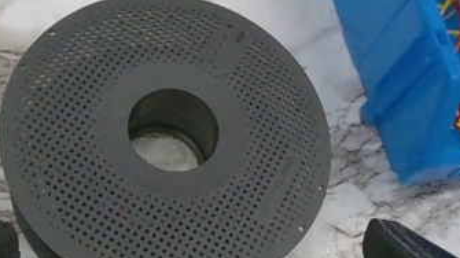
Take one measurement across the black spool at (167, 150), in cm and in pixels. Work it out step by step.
Actual size ≈ 19.5 cm
Edges: (10, 191), (322, 110)
Size in pixels = √((322 - 10)² + (191 - 110)²) = 322 px
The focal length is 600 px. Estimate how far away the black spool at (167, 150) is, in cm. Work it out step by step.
Distance = focal length × actual size / size in pixels = 600 × 19.5 / 322 = 36.3 cm
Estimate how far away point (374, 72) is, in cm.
45.5
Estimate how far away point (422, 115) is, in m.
0.40
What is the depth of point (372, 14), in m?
0.45
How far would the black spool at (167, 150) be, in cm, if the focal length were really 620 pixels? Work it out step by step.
Distance = focal length × actual size / size in pixels = 620 × 19.5 / 322 = 37.5 cm
